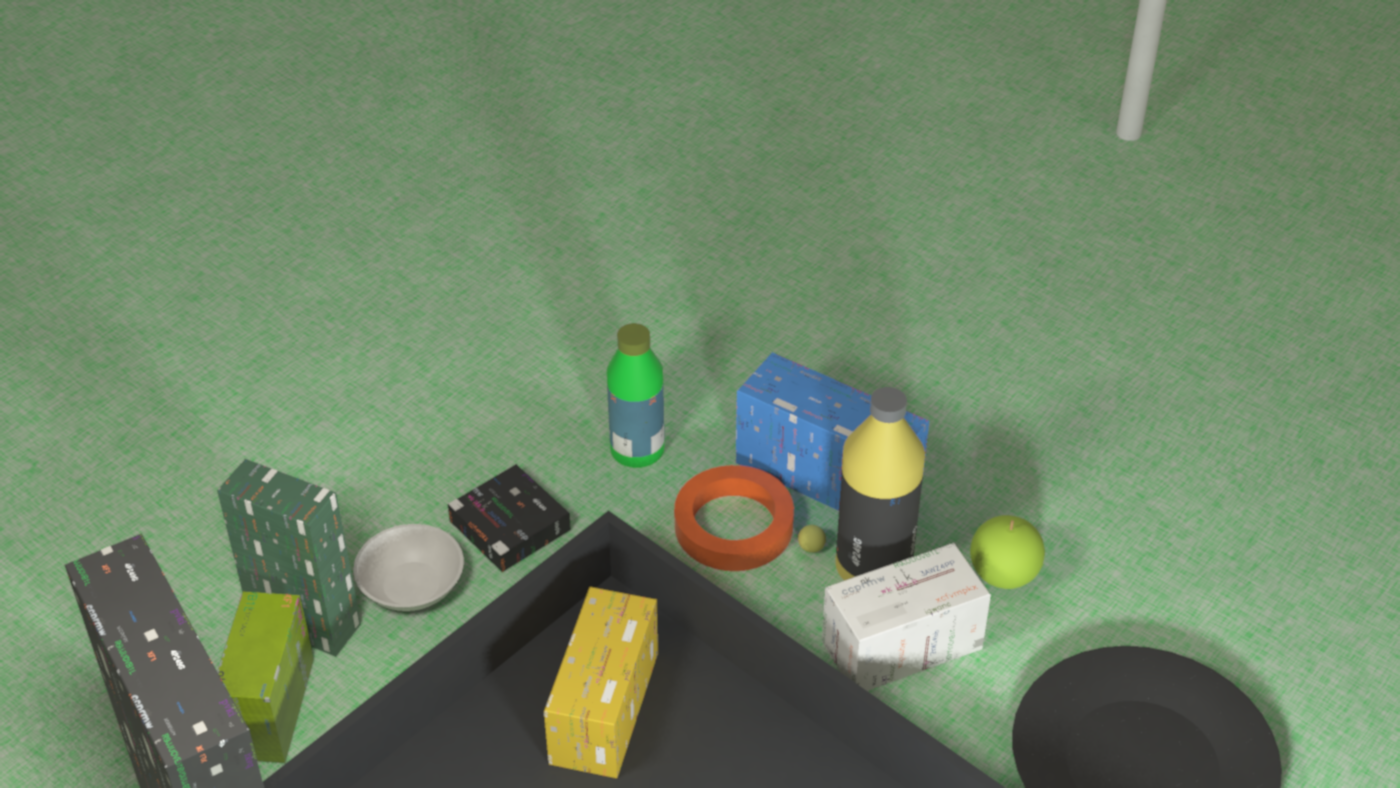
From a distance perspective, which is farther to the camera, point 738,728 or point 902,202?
point 902,202

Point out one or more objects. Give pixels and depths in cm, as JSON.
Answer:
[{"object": "bottle", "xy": [879, 489], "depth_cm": 170.5}, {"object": "box", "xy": [292, 548], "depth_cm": 166.1}]

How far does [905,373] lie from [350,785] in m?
0.693

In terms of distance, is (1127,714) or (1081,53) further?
(1081,53)

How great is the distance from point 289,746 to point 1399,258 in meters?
1.247

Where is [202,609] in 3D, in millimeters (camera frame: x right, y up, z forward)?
(-441, -191, 1786)

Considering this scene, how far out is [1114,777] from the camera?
1.654 meters

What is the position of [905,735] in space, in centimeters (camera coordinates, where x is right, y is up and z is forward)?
(16.4, -27.2, 160.4)

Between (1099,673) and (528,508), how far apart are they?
52.9 centimetres

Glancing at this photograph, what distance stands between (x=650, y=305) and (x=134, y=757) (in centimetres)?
74.6

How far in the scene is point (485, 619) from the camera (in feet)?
5.518

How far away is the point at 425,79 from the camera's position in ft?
7.722

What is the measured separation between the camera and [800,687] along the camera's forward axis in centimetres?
168.0

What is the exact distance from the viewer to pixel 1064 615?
1780mm

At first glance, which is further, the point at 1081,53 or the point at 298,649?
the point at 1081,53

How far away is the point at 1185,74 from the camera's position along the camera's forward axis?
2360mm

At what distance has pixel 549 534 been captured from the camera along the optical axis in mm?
1832

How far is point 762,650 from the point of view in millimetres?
1691
